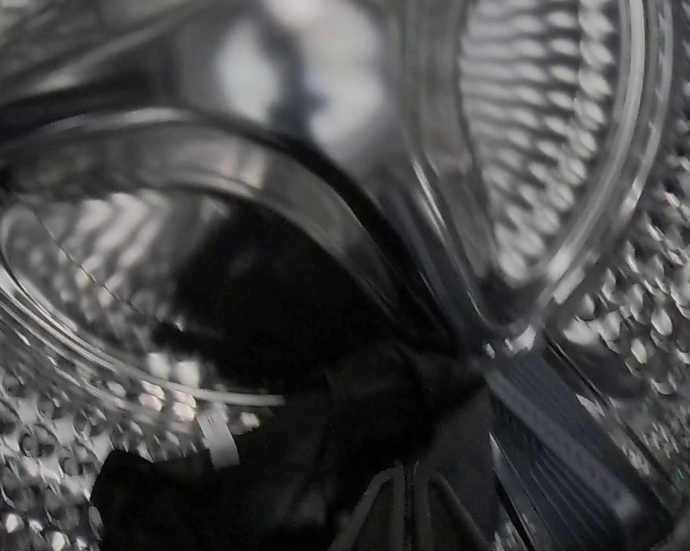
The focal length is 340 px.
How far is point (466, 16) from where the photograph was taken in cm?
12.9

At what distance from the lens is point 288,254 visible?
0.614 ft

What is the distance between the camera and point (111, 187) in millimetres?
156

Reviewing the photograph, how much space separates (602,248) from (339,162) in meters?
0.22

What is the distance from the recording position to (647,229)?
0.19 meters

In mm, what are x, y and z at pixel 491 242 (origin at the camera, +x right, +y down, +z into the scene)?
(98, -23, 215)

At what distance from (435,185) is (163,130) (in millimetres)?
133

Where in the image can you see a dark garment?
(192,528)

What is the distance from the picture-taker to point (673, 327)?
16.6cm

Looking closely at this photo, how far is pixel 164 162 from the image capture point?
0.492 feet

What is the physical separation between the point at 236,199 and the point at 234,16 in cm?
8.2

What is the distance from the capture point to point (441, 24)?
12.8cm

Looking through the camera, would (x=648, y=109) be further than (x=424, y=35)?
Yes

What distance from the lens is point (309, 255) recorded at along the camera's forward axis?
18.8 cm

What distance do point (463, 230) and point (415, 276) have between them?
40 millimetres

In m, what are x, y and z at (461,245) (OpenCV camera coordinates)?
(0.071, -0.019, 0.201)

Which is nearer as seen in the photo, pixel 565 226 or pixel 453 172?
pixel 453 172
